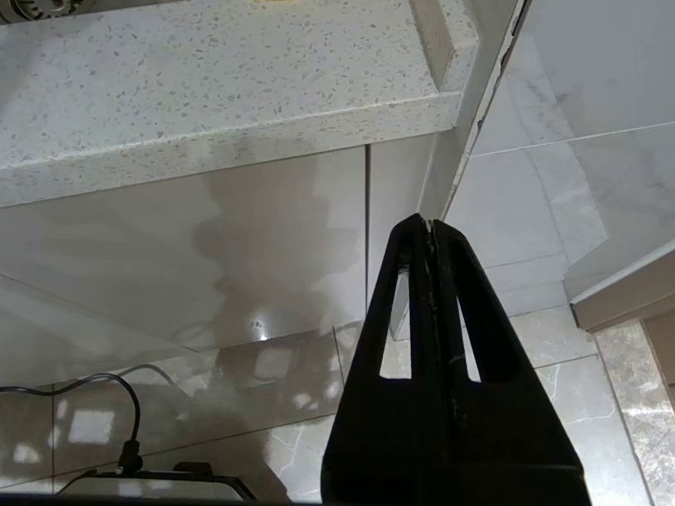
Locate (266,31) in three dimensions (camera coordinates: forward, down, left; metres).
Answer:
(0.308, -0.139, 0.043)

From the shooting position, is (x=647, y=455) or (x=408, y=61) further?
(x=647, y=455)

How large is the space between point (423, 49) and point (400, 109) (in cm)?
4.1

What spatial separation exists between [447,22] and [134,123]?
18.7cm

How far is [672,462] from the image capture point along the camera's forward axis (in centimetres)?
107.3

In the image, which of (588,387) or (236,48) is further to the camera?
(588,387)

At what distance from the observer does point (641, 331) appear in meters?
1.123

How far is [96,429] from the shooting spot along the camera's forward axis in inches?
45.10

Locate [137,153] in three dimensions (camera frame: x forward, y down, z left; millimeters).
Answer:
(293, -58, 115)

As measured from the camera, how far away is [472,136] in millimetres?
311

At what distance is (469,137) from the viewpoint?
1.018ft

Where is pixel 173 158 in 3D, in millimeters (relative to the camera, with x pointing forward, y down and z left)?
(302, -57, 98)

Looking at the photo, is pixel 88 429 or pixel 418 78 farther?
pixel 88 429

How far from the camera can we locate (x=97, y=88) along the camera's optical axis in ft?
0.981

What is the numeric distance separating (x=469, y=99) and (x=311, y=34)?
10.7cm

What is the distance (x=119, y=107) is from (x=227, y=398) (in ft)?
3.084

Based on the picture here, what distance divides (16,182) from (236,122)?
13.2cm

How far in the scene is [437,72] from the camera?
28.7 centimetres

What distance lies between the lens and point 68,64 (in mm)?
305

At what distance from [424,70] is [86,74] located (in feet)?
0.666

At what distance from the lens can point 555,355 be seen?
1135 millimetres
